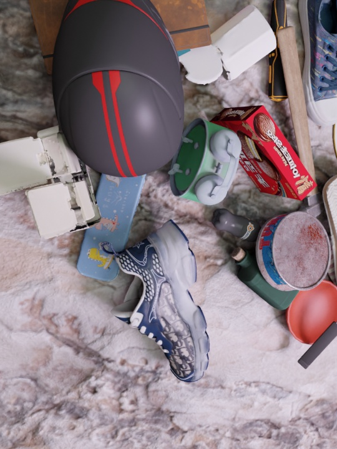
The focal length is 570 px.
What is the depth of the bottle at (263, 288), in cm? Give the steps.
Edge pixels: (231, 253), (290, 304)
Real span ≈ 13.4 cm
Span in the image = √((290 - 231)² + (304 - 253)²) = 78 px
Distance from the camera = focal length × real span / span in the image = 570 × 13.4 / 78 = 97.9 cm
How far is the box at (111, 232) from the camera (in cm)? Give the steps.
Edge pixels: (123, 178), (94, 279)
Real span ≈ 15.7 cm
Span in the image = √((123 - 94)² + (279 - 178)²) = 105 px
Distance from the camera = focal length × real span / span in the image = 570 × 15.7 / 105 = 85.2 cm
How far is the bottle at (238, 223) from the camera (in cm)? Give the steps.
Edge pixels: (212, 215), (257, 235)
Real span ≈ 8.3 cm
Span in the image = √((257 - 212)² + (235 - 215)²) = 49 px
Distance from the camera = focal length × real span / span in the image = 570 × 8.3 / 49 = 96.6 cm
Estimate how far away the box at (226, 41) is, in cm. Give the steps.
Edge pixels: (188, 80), (267, 21)
Real span ≈ 14.9 cm
Span in the image = √((267 - 188)² + (80 - 21)²) = 99 px
Distance from the camera = focal length × real span / span in the image = 570 × 14.9 / 99 = 85.8 cm
